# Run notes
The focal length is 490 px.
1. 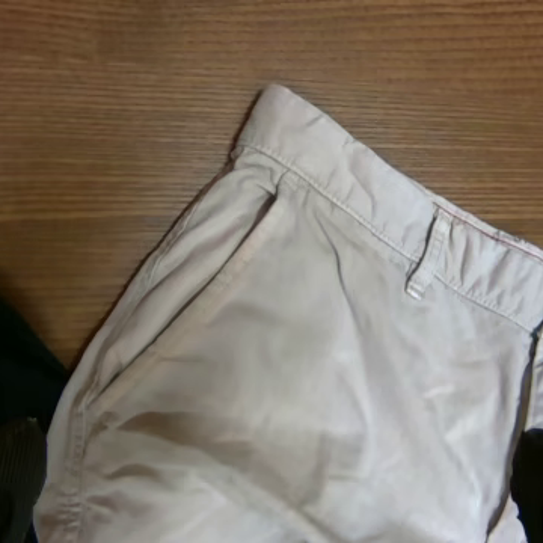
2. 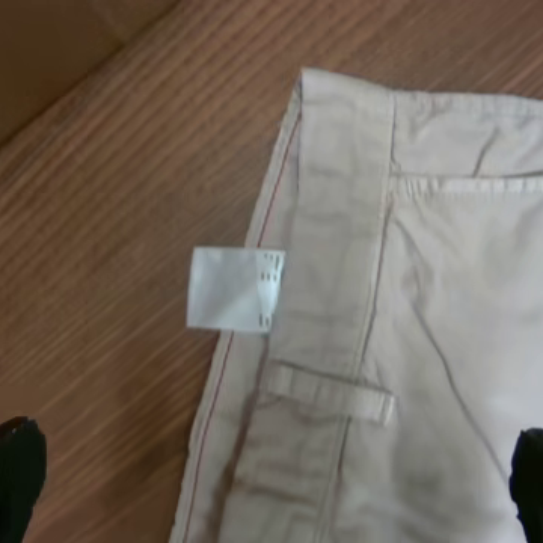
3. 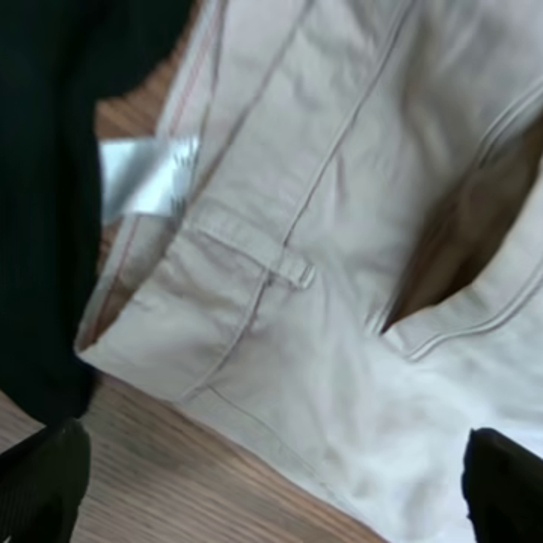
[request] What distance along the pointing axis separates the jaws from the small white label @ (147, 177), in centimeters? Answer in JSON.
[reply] {"result_cm": 13.9}
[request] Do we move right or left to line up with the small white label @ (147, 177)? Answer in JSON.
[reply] {"result": "left"}
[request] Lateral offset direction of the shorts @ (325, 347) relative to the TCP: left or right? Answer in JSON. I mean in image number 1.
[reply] {"result": "right"}
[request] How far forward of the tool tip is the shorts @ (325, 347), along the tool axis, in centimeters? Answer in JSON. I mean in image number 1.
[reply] {"result_cm": 17.0}
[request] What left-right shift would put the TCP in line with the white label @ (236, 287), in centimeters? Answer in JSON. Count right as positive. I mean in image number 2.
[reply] {"right_cm": -2.1}
